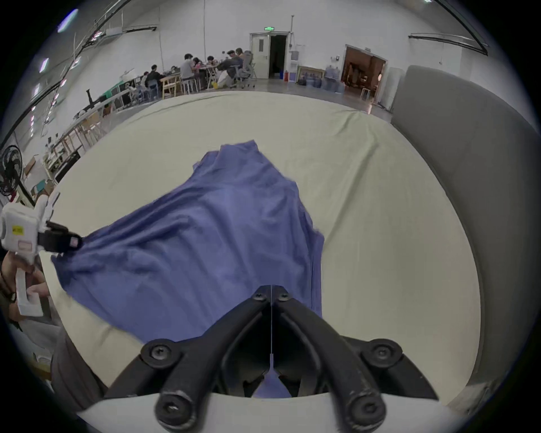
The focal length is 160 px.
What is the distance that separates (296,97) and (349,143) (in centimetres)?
65.0

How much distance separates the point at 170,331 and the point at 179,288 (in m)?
0.063

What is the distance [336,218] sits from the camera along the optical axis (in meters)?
0.265

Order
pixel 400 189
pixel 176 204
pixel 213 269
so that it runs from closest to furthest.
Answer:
pixel 213 269
pixel 176 204
pixel 400 189

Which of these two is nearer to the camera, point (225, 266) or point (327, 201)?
point (225, 266)

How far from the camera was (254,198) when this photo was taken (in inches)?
10.64

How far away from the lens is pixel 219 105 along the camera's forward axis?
2.150ft

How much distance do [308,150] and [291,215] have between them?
9.06 inches

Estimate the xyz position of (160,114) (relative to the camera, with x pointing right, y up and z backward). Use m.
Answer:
(-0.627, 0.584, -0.647)

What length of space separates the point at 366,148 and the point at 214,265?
55.9cm

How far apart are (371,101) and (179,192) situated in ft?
24.570

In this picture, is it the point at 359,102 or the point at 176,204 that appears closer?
the point at 176,204

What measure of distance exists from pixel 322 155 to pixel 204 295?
401 mm

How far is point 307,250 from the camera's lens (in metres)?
0.224

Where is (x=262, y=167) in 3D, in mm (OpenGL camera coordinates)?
(-16, 102, -322)

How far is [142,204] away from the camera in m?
0.264

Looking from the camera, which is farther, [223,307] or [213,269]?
[213,269]

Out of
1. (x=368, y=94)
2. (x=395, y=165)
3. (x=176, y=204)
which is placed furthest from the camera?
(x=368, y=94)

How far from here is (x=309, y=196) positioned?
0.293 m

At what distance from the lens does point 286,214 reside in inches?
10.19

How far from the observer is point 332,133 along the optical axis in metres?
0.490

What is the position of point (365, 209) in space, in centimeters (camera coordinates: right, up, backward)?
(19.1, 1.5, -28.3)

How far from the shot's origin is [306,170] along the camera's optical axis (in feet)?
1.118
